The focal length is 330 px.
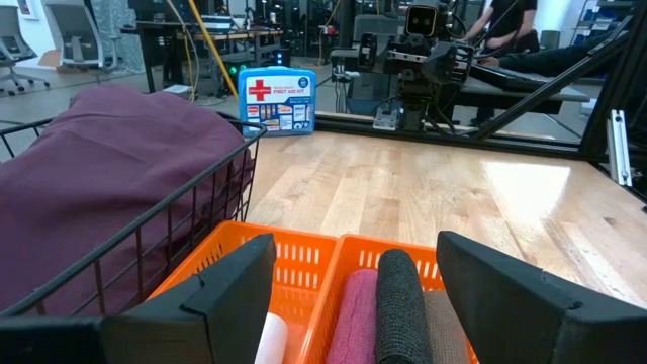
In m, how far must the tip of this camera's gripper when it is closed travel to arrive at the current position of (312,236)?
0.180

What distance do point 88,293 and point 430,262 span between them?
0.251 meters

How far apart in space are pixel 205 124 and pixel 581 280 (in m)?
0.417

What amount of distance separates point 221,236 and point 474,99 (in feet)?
3.260

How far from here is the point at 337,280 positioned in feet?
0.848

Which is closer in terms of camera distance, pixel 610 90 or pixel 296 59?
pixel 610 90

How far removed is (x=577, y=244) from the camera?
398 mm

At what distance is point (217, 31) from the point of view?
4487mm

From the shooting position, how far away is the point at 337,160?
0.606 m

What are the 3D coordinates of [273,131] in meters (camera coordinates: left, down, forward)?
(0.112, -0.113, 0.695)

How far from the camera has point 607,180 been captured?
1.907ft

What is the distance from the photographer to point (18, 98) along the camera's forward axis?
12.018 ft

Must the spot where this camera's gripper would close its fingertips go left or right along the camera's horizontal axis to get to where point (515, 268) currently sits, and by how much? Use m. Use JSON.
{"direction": "right", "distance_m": 0.034}

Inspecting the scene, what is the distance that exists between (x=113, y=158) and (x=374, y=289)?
0.769 feet

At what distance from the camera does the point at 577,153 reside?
66.6 cm

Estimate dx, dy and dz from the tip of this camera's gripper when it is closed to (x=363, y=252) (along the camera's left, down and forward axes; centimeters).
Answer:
(-2.3, 4.0, 18.1)

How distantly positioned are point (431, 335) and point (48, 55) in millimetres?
6117

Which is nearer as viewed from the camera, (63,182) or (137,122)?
(63,182)

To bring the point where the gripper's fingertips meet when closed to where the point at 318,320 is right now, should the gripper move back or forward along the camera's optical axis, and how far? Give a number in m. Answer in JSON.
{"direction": "forward", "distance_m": 0.098}

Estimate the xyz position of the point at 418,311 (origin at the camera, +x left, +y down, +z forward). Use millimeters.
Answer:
(-58, 80, 206)

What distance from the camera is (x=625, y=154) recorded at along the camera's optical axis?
0.594 metres

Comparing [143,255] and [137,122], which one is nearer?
[143,255]

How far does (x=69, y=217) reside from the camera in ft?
0.774

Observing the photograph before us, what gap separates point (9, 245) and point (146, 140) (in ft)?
0.388

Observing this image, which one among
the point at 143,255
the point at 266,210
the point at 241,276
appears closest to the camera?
the point at 241,276

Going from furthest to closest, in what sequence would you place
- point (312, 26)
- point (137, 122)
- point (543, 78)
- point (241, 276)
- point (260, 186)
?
1. point (312, 26)
2. point (543, 78)
3. point (260, 186)
4. point (137, 122)
5. point (241, 276)

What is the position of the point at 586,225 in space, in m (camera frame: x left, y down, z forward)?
(-0.350, 0.055, 0.435)
